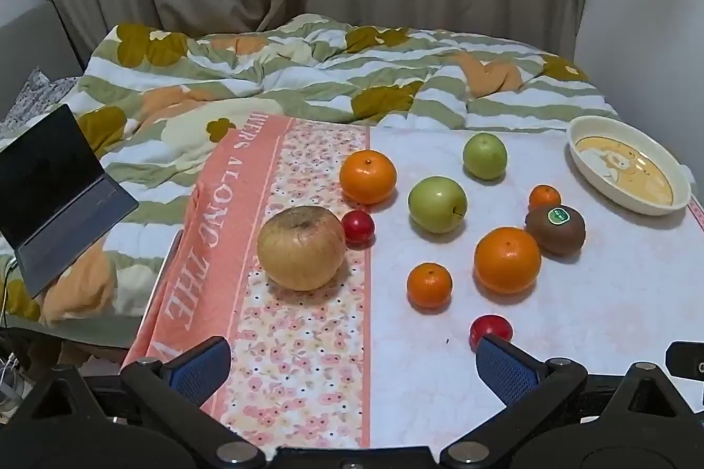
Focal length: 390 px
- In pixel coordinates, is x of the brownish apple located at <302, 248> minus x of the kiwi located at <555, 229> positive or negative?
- Negative
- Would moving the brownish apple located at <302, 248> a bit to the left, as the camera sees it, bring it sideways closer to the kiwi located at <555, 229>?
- No
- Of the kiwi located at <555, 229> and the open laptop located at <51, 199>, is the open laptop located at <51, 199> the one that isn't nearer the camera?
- Yes
